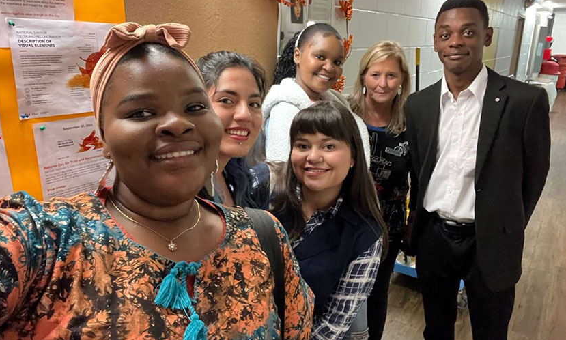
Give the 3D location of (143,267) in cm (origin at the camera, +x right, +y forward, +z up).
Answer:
(-20, 55, -14)

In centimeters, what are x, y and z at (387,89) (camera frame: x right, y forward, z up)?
(52, 190, 40)

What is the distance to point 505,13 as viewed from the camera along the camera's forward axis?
22.7ft

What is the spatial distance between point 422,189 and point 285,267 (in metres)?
1.14

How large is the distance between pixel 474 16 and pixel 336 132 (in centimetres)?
80

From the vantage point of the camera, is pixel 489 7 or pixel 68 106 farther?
pixel 489 7

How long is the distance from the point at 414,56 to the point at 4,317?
3972 millimetres

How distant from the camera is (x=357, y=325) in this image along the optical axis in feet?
4.83

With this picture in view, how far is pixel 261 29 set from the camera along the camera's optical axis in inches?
80.2

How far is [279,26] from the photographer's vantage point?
7.03 ft

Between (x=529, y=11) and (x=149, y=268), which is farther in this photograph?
(x=529, y=11)

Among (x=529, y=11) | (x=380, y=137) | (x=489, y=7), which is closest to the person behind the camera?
(x=380, y=137)

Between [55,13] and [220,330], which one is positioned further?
[55,13]

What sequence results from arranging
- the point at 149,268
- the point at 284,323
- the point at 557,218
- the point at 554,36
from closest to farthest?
the point at 149,268 < the point at 284,323 < the point at 557,218 < the point at 554,36

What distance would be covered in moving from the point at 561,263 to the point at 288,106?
2.79m

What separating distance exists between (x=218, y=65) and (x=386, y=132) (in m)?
1.04

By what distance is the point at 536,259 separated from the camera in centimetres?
304

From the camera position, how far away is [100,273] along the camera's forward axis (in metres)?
0.52

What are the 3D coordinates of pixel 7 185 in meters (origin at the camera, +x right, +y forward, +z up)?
(-0.73, 1.04, -0.04)

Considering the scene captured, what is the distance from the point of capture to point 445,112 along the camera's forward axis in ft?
5.42

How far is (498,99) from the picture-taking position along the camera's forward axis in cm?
150

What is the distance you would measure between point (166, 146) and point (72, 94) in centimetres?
77

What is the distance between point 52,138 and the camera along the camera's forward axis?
1108 mm
